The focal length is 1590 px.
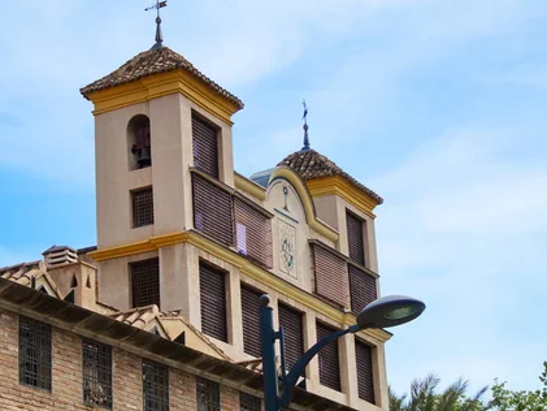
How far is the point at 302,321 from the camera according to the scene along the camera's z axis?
122 feet

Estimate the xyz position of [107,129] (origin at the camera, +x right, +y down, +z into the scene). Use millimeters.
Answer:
(-3662, -1674, 34867)

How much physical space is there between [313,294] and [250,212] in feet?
10.1

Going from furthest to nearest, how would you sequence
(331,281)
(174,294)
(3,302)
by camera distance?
(331,281) > (174,294) > (3,302)

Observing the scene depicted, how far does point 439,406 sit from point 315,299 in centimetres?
1207

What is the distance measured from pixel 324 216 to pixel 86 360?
17309 millimetres

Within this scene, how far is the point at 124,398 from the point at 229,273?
989cm

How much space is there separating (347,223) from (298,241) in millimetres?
3681

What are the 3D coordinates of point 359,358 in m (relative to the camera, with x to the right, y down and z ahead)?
(2.15, 3.84, 39.90)

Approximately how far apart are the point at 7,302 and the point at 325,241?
18.1 metres

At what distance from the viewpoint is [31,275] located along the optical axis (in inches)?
1022

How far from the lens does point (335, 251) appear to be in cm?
3926

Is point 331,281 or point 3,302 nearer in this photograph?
point 3,302

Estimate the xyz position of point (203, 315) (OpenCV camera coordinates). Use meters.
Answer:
(-1.46, 2.29, 33.10)

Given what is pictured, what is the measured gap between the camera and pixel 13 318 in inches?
892

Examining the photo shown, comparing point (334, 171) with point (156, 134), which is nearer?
point (156, 134)

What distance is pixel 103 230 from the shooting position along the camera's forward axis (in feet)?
112

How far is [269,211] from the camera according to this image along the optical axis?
36.8 metres

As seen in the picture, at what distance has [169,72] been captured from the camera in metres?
34.0

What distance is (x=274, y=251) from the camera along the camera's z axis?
120 feet

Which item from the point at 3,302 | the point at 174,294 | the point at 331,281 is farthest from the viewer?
the point at 331,281

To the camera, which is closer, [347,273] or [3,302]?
[3,302]

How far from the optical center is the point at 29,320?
23.0 m
